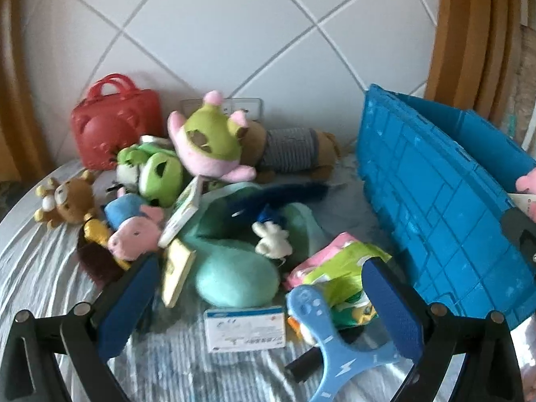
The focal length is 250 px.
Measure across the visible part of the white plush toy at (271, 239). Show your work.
True span ≈ 6.5 cm
Edges: (269, 221), (275, 259)
Span in pixels = √((275 − 269)² + (259 − 221)²) = 38 px
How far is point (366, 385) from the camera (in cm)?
27.0
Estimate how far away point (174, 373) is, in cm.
28.8
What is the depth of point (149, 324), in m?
0.352
